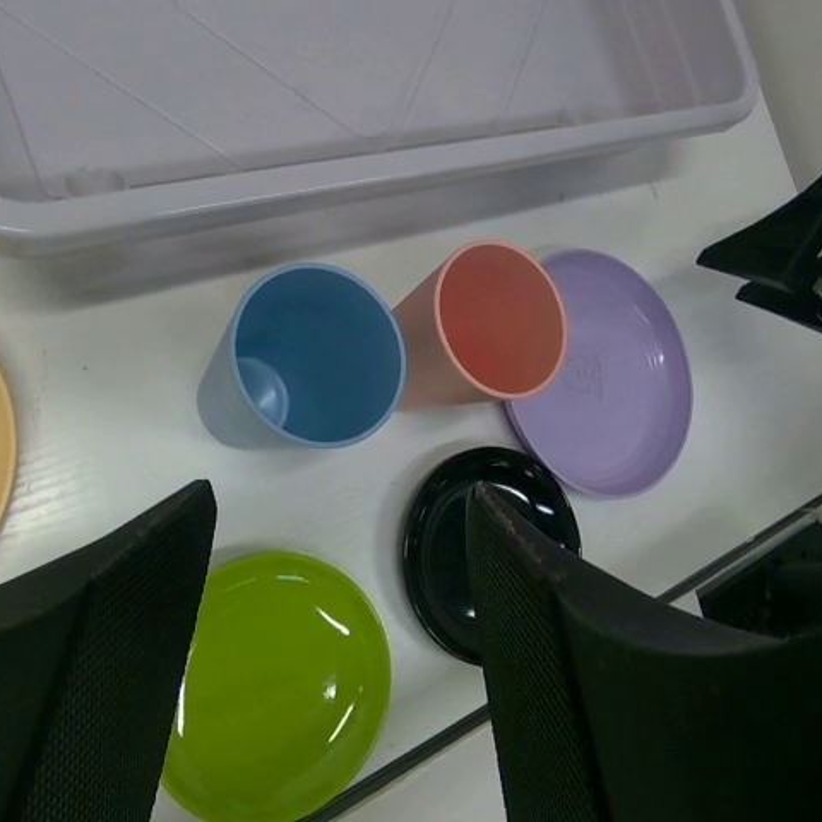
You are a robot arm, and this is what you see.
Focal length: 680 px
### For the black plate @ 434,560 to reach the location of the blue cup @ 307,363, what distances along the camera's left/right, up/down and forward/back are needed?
80mm left / 127mm up / 54mm back

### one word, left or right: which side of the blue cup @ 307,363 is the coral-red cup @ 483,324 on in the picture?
right

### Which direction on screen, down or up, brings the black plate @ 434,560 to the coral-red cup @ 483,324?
up

